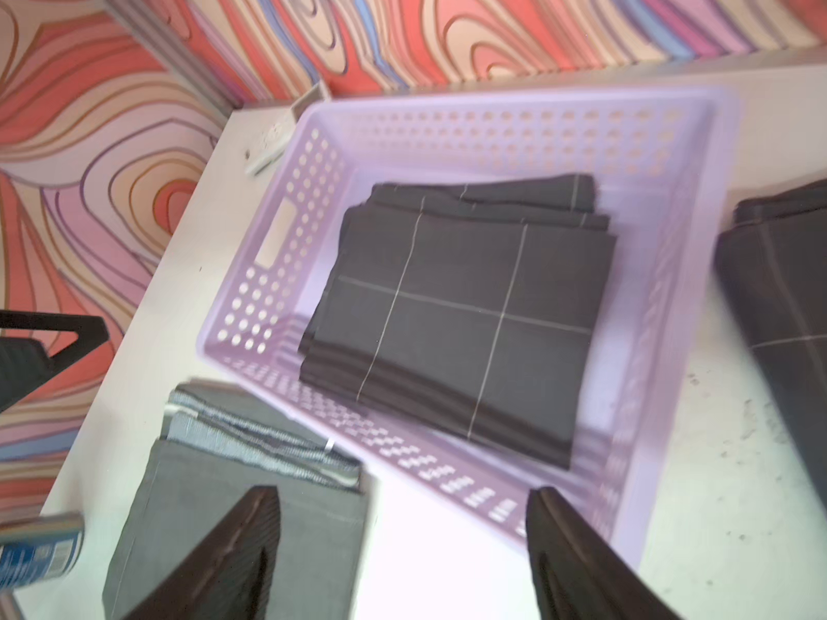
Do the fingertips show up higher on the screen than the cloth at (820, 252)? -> No.
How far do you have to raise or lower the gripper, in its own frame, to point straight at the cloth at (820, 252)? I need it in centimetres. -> 2.6 centimetres up in the tool frame.
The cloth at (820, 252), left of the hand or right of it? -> Pretty sure it's right.
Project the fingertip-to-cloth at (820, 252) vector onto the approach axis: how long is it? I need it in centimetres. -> About 13.3 centimetres, forward only.
